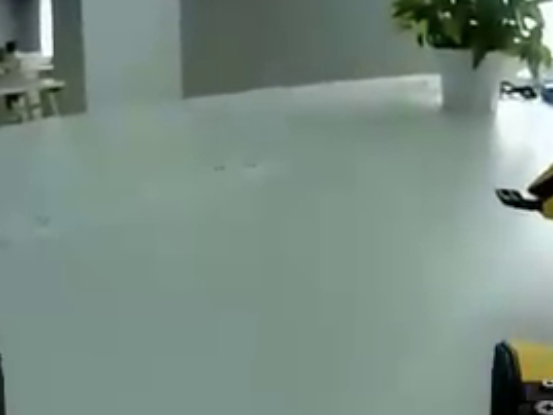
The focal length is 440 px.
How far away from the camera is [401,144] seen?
0.57 meters

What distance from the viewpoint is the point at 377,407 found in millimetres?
163

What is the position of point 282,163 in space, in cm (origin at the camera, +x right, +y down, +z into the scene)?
(0.7, -4.9, 48.9)

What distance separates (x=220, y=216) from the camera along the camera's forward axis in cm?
34.7

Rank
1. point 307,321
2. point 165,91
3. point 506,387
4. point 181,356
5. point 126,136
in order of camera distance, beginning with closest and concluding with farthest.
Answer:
1. point 506,387
2. point 181,356
3. point 307,321
4. point 126,136
5. point 165,91

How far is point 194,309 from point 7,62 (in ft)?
14.94

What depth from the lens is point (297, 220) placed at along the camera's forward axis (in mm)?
343

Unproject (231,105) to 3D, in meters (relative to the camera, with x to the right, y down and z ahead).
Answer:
(-0.093, -0.211, 0.888)

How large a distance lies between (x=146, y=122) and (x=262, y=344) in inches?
24.32

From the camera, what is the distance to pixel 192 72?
4072mm

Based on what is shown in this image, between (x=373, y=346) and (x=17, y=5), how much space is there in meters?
5.97

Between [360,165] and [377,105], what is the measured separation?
457 mm

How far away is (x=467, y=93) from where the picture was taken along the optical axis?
85.4cm

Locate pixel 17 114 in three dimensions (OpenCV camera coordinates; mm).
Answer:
(-2250, -765, 3247)

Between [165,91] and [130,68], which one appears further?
[165,91]

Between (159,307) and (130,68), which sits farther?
(130,68)

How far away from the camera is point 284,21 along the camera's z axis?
3113 mm

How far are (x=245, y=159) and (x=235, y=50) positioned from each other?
11.014ft

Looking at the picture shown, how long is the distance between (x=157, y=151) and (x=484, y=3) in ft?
2.38

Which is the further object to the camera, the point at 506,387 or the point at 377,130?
the point at 377,130

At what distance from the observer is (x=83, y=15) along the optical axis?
103.87 inches

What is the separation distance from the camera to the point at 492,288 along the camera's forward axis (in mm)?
240

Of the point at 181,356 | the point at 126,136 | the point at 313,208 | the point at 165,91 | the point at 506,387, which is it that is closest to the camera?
the point at 506,387
